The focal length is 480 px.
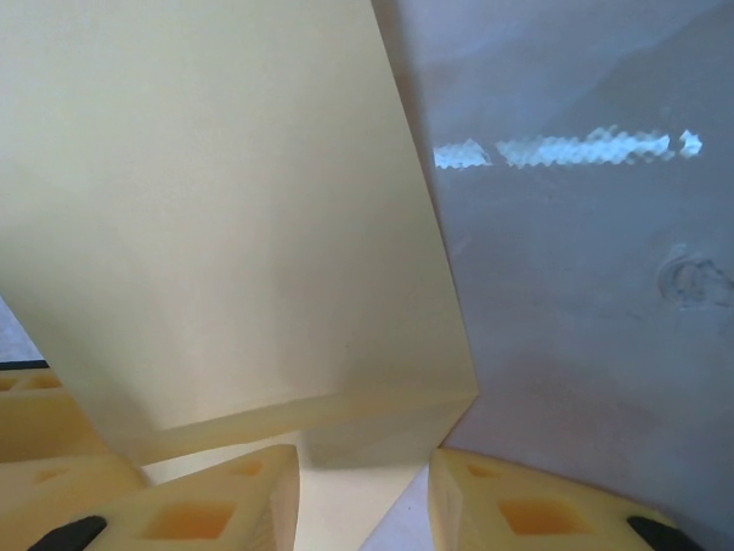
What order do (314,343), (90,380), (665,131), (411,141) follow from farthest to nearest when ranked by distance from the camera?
(90,380), (314,343), (411,141), (665,131)

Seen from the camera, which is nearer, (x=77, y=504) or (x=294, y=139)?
(x=294, y=139)

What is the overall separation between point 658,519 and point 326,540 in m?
0.080

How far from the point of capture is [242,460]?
81 mm

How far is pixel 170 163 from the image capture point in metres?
0.095

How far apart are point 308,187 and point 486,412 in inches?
1.96

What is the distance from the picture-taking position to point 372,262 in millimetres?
85

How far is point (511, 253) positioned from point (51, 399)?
0.389 feet

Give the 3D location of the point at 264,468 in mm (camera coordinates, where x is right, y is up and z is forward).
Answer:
(-17, -32, 78)

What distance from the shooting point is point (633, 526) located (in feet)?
0.198

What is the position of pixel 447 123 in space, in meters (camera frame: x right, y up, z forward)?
(0.012, 0.022, 0.070)

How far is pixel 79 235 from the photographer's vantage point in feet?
0.348

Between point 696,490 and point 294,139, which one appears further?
point 294,139

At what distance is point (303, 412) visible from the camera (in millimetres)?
104

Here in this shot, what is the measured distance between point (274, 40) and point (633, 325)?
70 mm

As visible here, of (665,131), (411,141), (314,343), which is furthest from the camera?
(314,343)

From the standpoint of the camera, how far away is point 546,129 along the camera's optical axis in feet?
0.204

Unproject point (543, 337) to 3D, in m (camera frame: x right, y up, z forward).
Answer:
(0.026, -0.009, 0.070)

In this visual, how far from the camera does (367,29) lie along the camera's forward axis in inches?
2.92

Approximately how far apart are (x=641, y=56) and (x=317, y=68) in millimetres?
47

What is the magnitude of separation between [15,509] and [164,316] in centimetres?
4.6

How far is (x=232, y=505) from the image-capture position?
0.067 m
